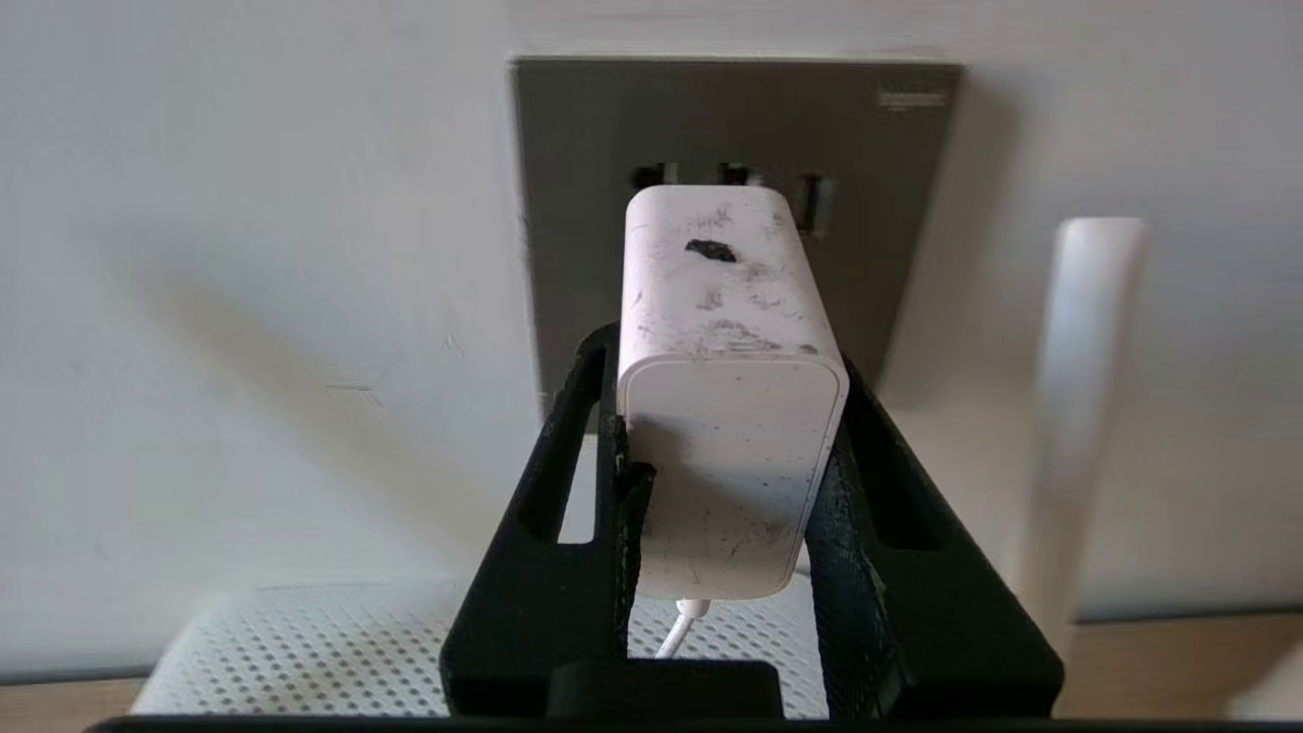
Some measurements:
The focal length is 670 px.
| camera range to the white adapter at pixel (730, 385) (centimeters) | 8.8 |
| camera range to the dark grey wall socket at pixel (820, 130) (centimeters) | 13.5 |
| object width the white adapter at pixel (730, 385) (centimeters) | 3.0 |
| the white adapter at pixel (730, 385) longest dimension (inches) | 2.8 |
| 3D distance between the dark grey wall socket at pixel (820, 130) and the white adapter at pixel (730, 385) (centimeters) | 7.3 |
